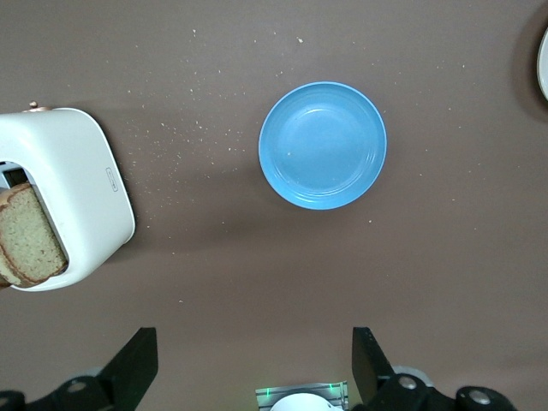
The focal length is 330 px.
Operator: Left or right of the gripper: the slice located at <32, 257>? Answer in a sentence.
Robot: To line up with the slice located at <32, 257>, the gripper must shift left.
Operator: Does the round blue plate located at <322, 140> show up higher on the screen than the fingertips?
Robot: Yes.
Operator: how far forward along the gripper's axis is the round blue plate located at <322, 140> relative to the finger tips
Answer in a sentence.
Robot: The gripper's remaining advance to be level with the round blue plate located at <322, 140> is 37.5 cm.
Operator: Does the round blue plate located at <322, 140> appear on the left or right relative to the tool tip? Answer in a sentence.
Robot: Relative to the gripper, the round blue plate located at <322, 140> is on the right.
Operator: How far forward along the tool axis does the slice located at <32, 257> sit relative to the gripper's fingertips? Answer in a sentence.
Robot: For the fingertips to be even with the slice located at <32, 257>, the arm must advance 20.7 cm.
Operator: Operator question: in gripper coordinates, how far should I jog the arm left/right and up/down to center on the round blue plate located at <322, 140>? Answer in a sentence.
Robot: It's 8.2 cm right and 13.8 cm up in the gripper's frame.
